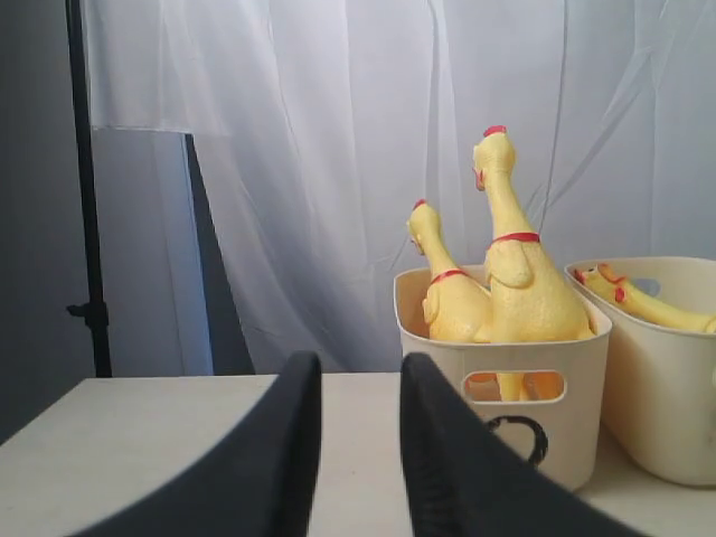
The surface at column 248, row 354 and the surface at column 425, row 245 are 51.0 cm apart.
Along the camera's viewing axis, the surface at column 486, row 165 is 59.6 cm out.
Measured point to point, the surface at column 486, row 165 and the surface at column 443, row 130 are 22.4 cm apart.
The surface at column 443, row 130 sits 80.4 cm from the camera.
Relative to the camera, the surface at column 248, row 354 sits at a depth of 104.0 cm.
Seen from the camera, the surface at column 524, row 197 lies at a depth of 80.4 cm.
